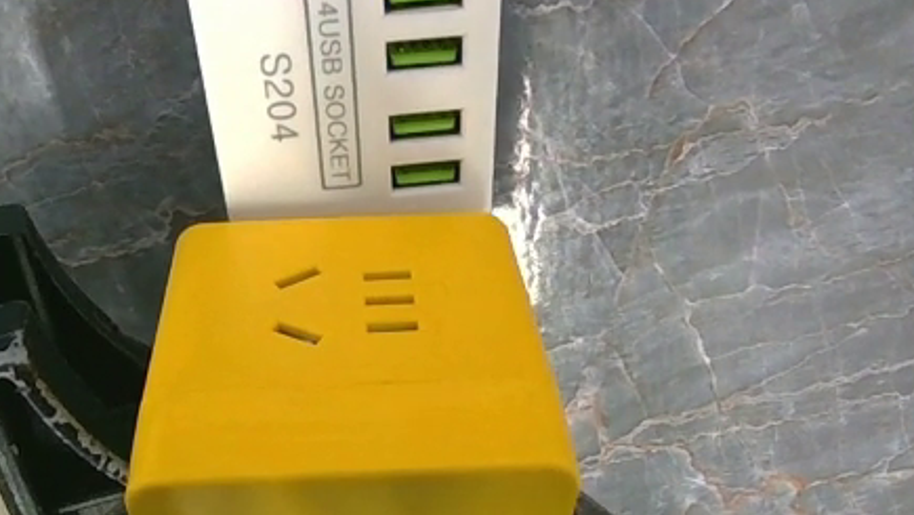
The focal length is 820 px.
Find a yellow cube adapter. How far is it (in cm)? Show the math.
Pixel: (354, 492)
Endpoints: (134, 462), (570, 446)
Size in pixels = sqrt((570 - 134)**2 + (462 - 446)**2) = 436 px
Actual size ~ 5.7 cm
Distance = focal length * actual size / size in pixels = 820 * 5.7 / 436 = 10.7 cm
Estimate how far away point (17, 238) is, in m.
0.178
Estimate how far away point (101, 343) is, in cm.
19.5
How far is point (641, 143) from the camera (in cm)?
21.8
